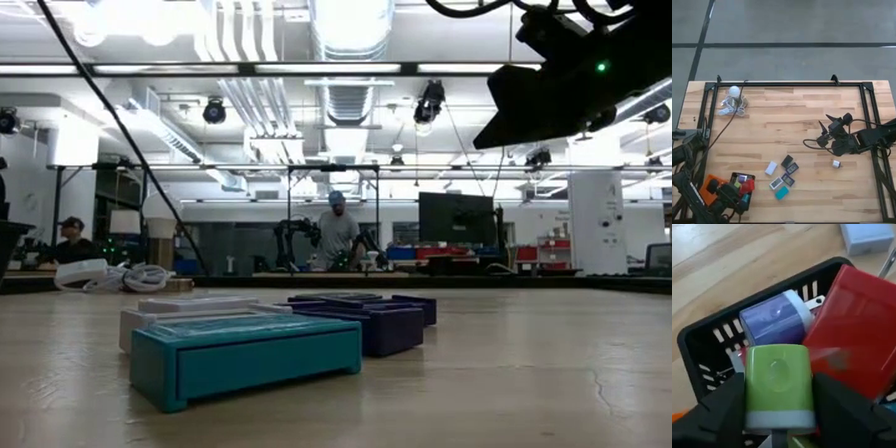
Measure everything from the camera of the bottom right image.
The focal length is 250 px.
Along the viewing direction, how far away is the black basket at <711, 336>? 145 mm.
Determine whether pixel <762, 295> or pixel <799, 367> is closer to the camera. Pixel <799, 367>.
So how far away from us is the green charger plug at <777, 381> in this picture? 95 mm.
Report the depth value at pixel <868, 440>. 63 mm.
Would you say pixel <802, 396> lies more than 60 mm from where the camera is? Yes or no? Yes.
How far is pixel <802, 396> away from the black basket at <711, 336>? 75 mm.
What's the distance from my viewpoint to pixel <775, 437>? 89 mm.
